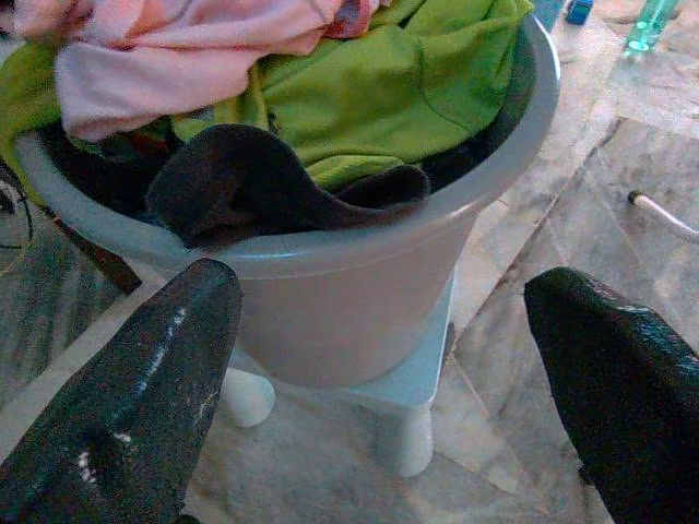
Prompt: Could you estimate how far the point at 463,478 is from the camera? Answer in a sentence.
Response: The distance from the camera to the point at 463,478 is 63.1 cm.

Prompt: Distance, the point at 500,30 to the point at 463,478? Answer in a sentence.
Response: The vector from the point at 500,30 to the point at 463,478 has a length of 59.5 cm.

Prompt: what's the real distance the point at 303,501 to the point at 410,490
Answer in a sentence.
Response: The estimated distance from the point at 410,490 to the point at 303,501 is 15.4 cm.

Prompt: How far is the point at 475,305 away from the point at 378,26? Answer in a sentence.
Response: distance from the point at 475,305 to the point at 378,26 is roughly 61.6 cm

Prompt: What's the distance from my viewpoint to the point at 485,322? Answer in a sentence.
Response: The point at 485,322 has a depth from the camera of 76.4 cm.

